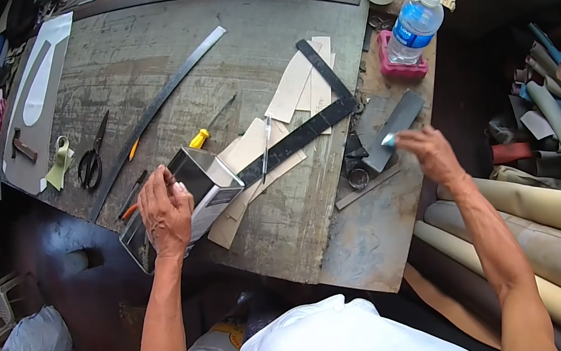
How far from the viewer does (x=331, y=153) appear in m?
0.570

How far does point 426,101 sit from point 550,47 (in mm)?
814

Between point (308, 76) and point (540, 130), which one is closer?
point (308, 76)

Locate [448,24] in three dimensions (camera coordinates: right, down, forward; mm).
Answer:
(1182, -1159, 1552)

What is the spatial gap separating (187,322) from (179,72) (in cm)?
144.5

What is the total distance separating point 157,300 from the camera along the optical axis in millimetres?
359

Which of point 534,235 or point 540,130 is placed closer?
point 534,235

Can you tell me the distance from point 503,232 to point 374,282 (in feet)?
1.032

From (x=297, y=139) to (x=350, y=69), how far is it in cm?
19.8

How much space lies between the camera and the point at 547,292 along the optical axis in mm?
373

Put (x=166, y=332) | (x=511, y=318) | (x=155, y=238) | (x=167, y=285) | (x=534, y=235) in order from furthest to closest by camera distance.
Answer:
(x=534, y=235), (x=155, y=238), (x=167, y=285), (x=166, y=332), (x=511, y=318)

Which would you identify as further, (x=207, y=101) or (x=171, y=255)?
(x=207, y=101)

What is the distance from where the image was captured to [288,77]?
588 mm

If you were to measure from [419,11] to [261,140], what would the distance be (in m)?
0.402

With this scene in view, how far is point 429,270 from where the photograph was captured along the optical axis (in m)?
0.975

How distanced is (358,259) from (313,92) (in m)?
0.378

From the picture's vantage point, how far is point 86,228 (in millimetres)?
1509

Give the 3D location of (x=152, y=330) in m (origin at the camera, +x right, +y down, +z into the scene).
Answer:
(-0.194, 0.215, 0.325)

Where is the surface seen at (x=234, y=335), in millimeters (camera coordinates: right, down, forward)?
(-184, 571, 876)

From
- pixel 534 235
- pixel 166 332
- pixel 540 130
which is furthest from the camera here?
pixel 540 130

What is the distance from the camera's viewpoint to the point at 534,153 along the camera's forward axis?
0.712 m

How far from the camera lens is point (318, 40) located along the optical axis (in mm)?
578

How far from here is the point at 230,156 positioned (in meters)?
0.597
